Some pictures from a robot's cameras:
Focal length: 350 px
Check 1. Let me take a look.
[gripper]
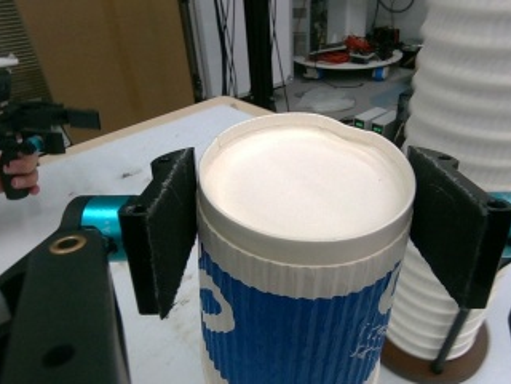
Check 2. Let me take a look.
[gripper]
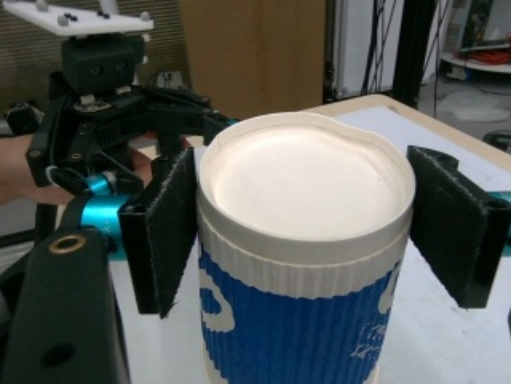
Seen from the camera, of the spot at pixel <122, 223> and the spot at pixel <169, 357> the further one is the spot at pixel <169, 357>.
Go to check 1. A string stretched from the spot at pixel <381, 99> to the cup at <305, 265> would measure 270.4 cm.
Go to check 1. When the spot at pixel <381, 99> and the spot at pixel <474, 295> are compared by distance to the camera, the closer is the spot at pixel <474, 295>.
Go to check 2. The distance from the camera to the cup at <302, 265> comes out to 7.4 cm.
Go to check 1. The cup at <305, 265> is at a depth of 7.6 cm.
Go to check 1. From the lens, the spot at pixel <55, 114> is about 43.3 cm away.
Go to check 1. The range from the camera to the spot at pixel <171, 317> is 32.6 cm.
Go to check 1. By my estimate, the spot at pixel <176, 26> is 195.4 cm from the camera.
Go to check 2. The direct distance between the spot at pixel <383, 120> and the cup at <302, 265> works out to 54.0 cm.
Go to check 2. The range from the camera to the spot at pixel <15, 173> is 28.0 cm.
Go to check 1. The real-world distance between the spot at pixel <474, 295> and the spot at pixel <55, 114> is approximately 47.7 cm.
